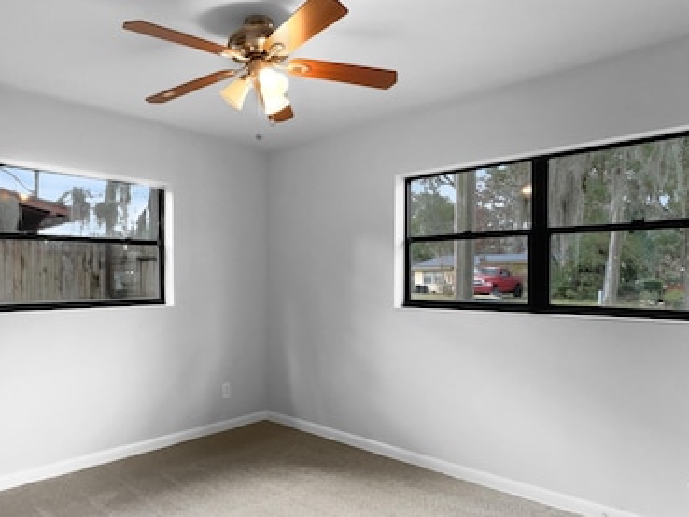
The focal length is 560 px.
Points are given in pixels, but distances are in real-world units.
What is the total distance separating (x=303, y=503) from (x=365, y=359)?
135 centimetres

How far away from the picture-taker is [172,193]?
4290 mm

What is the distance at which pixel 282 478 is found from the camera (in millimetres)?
3556

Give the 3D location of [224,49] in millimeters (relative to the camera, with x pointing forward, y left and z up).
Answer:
(2441, 515, 864)

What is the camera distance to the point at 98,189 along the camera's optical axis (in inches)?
155

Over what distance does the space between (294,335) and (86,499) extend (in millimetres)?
2169

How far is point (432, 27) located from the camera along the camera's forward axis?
2.85 meters

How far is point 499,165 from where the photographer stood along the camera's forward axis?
380 cm

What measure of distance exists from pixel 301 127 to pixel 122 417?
8.27 ft

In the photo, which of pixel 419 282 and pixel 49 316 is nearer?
pixel 49 316

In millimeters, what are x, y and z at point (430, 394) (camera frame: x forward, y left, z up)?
(3904, -576, -952)

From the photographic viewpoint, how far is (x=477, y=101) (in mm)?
3807

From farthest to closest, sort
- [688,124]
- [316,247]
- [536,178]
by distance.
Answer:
[316,247]
[536,178]
[688,124]

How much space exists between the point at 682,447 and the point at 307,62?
2595 mm

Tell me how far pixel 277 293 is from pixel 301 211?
2.46 feet

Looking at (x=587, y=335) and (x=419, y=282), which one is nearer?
(x=587, y=335)

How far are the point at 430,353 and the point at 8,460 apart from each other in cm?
285

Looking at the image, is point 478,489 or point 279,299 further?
point 279,299

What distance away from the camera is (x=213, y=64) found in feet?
10.4

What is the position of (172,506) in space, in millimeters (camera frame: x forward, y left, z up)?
(3033, 996, -1440)

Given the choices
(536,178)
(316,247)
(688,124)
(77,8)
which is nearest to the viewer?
(77,8)

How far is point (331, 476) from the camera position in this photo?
3628 mm

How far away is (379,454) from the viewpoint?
162 inches
